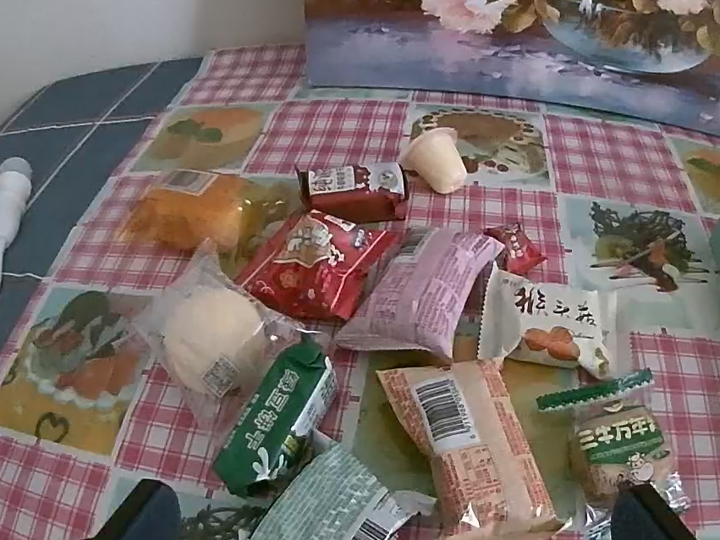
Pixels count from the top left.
Query: What distance separates the pink packet seen at (413, 310) from the camera? A rough figure will do. Write numbers in words.
Result: Twenty-six centimetres
Query: What's the real length of the green packet seen at (266, 443), longest dimension? A rough figure will do. Write numbers in words.
Result: Seven centimetres
Query: Measure the straight-line distance from the barcode seen at (441, 398) to the red packet seen at (309, 272). A rough figure will do. Write numbers in words.
Result: Eleven centimetres
Query: Wider than 7 centimetres? I mean the green packet seen at (266, 443). Yes or no?
Result: No
Query: Out of the red packet seen at (309, 272) and the barcode seen at (441, 398), which one is the farther away?
Result: The red packet
